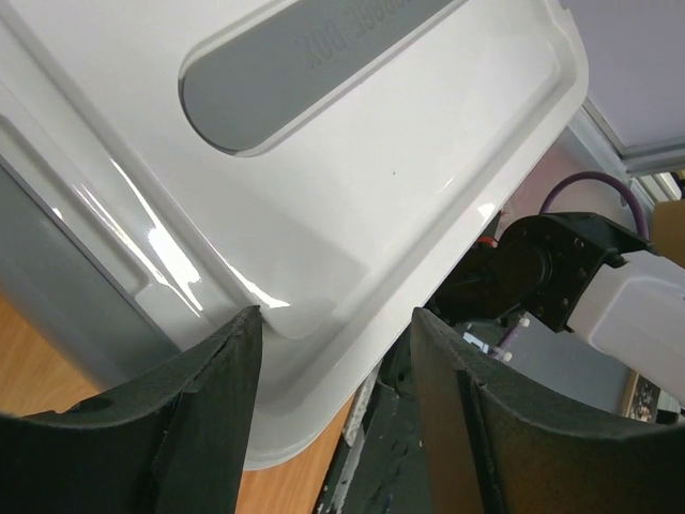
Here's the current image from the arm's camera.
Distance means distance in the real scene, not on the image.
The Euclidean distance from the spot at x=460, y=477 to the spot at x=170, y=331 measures 3.5 inches.
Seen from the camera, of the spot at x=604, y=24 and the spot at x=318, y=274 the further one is the spot at x=604, y=24.
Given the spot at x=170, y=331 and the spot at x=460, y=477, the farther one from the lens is the spot at x=170, y=331.
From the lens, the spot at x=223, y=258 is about 5.9 inches away.
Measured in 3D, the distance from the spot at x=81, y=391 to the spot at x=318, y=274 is 6.7 inches.
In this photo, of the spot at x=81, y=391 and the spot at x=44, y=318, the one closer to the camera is the spot at x=44, y=318.
